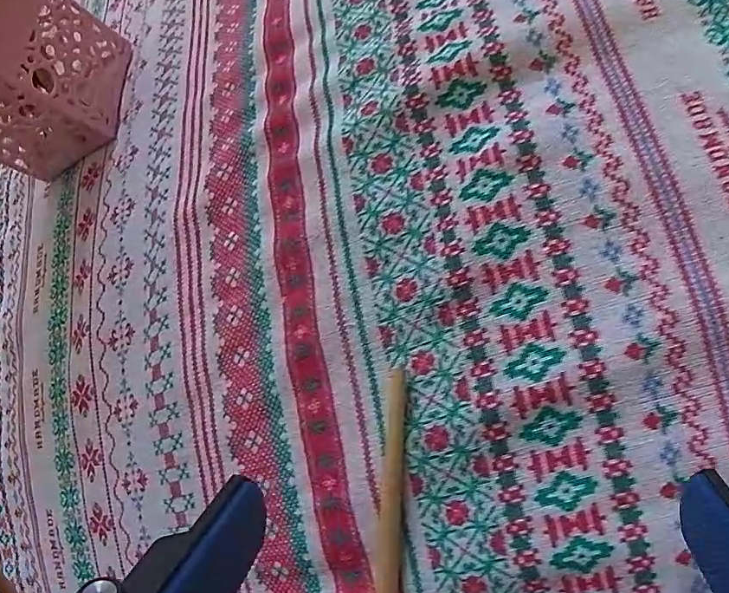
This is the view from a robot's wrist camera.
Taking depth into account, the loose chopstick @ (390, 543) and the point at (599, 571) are 5.8 centimeters apart.
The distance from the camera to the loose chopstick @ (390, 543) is 14.0 centimeters.
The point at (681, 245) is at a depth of 12.3 centimeters.
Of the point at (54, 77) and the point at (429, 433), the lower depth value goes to the point at (429, 433).
